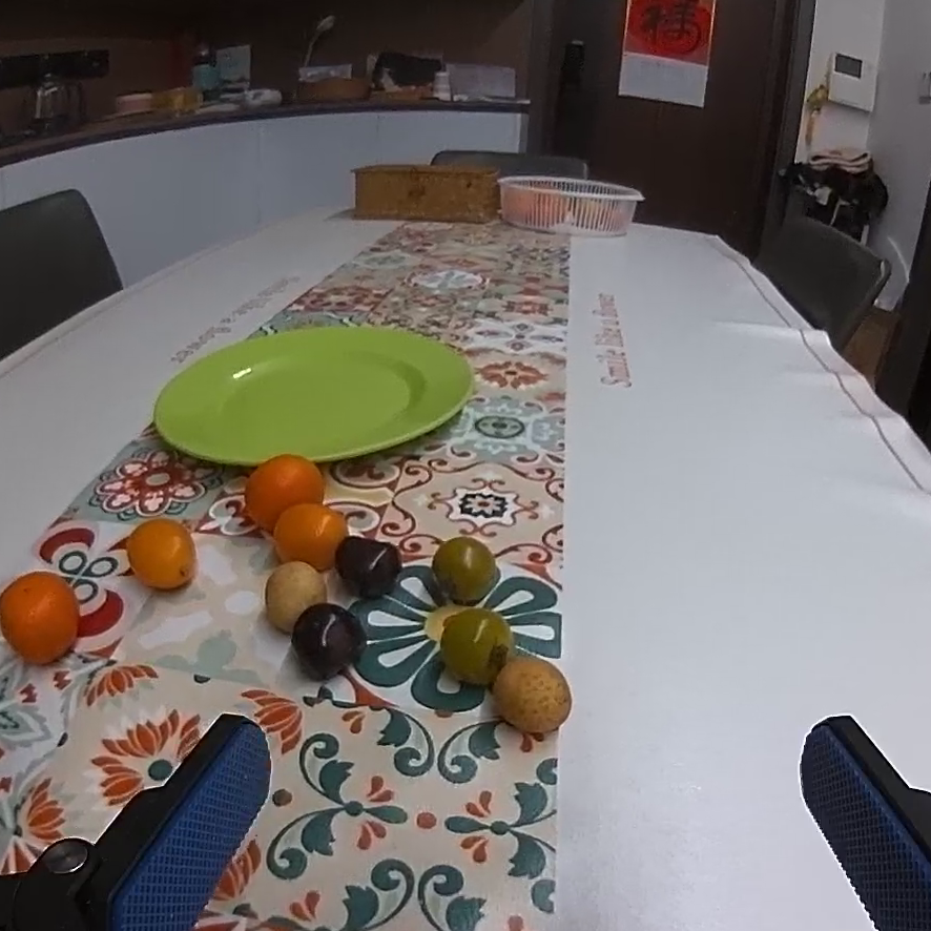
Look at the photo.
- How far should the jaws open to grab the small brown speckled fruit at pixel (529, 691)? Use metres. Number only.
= 0.028
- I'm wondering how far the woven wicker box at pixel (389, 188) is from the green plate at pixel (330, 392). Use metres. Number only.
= 0.794
